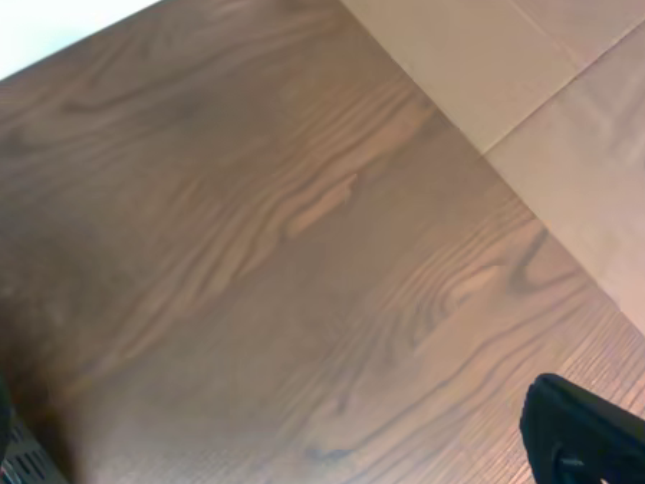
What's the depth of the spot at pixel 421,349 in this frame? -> about 53.6 centimetres
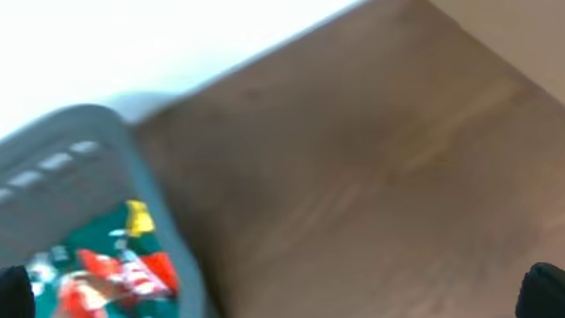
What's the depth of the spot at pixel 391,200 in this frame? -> about 64.4 centimetres
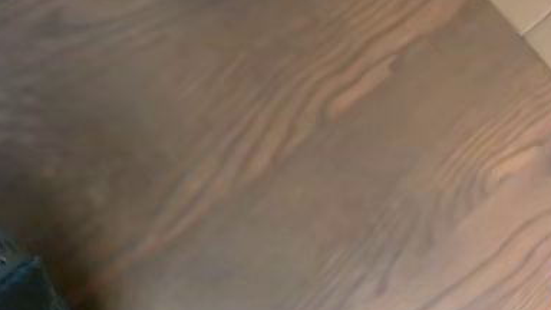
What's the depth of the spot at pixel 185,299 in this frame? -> about 48.0 centimetres
